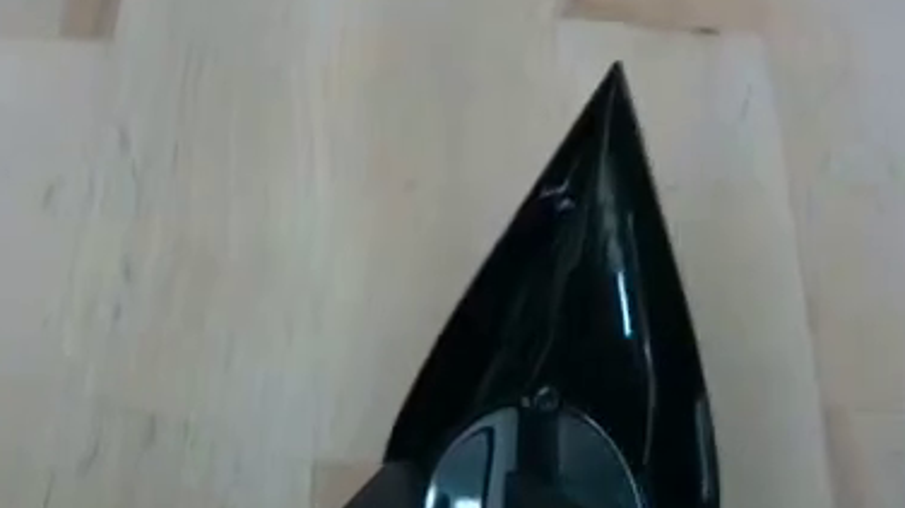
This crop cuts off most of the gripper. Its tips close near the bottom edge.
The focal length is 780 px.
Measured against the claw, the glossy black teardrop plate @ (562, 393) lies right.
